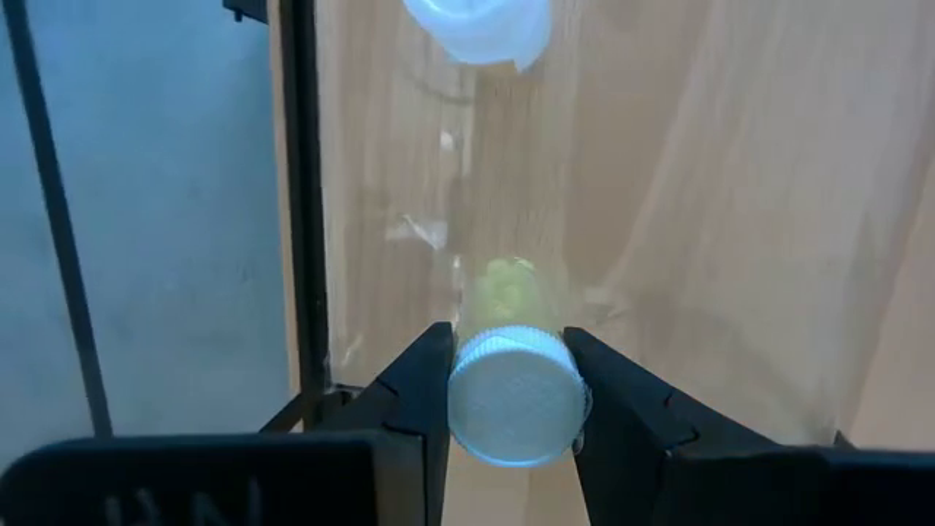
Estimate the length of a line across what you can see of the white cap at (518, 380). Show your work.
Physical size ≈ 2.6 cm
Edges: (518, 326), (518, 466)
Size in pixels = 466 − 326 = 140 px
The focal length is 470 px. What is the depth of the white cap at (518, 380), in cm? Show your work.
Distance = focal length × physical size ÷ size in pixels = 470 × 2.6 ÷ 140 = 8.7 cm
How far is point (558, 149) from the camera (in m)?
0.16
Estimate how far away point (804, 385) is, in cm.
16.7
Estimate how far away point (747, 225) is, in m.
0.16
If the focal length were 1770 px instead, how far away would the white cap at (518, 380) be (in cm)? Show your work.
Distance = focal length × physical size ÷ size in pixels = 1770 × 2.6 ÷ 140 = 32.9 cm
